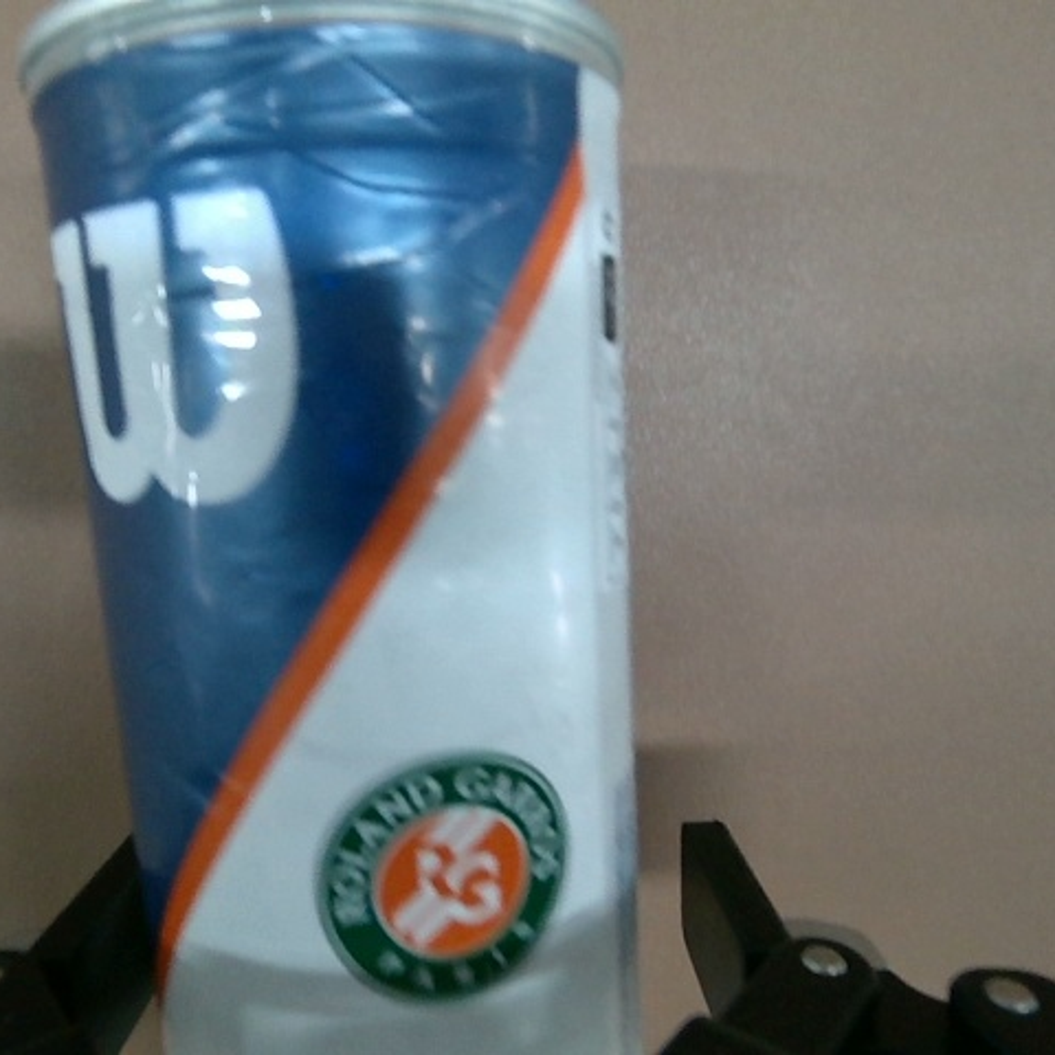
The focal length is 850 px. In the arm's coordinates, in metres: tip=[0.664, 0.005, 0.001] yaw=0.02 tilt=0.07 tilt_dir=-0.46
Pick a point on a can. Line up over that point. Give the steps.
Can: at (335, 214)
Where the gripper would land: (432, 826)
Offset right in the image ≈ -0.009 m
Offset up in the image ≈ 0.102 m
Image right, in the arm's axes = (cos(yaw), sin(yaw)) = (cos(0.02), sin(0.02)) = (1.000, 0.020)
Image up, in the arm's axes = (-sin(yaw), cos(yaw)) = (-0.020, 1.000)
Move = offset right × image right + offset up × image up = -0.009 × (1.000, 0.020) + 0.102 × (-0.020, 1.000) = (-0.011, 0.102) m
Goal = tip + move = (0.664, 0.005) + (-0.011, 0.102) = (0.653, 0.107) m
Distance to move = √((-0.011)² + 0.102²) = 0.103 m
Lined up already (within 0.02 m)? 0.103 ≥ 0.02, so no
